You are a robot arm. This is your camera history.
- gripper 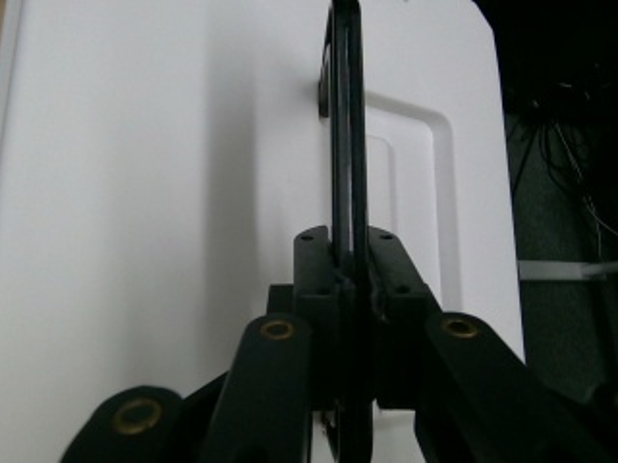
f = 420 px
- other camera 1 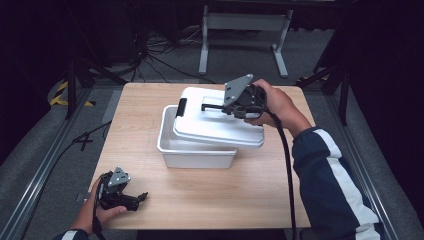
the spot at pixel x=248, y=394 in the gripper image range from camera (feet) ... 0.2
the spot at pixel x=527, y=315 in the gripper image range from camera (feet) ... 4.5
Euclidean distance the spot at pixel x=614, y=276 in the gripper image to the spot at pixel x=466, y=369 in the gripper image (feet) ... 6.4
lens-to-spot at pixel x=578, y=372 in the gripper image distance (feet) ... 4.6
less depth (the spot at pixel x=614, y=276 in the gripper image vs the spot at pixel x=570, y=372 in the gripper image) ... spot at pixel x=570, y=372 in the gripper image
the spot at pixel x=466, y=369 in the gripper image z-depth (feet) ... 0.2
